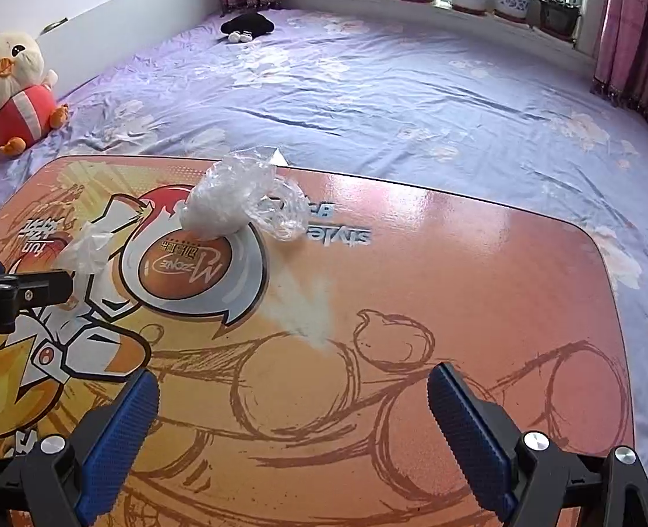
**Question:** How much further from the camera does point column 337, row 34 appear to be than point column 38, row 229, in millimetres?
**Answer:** Around 1008 mm.

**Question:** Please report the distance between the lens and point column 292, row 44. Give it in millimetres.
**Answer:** Around 1201 mm.

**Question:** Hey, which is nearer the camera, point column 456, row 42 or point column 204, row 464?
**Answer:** Point column 204, row 464.

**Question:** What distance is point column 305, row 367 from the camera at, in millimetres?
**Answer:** Around 167 mm.

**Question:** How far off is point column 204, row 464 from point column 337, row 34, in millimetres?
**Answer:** Around 1520 mm.

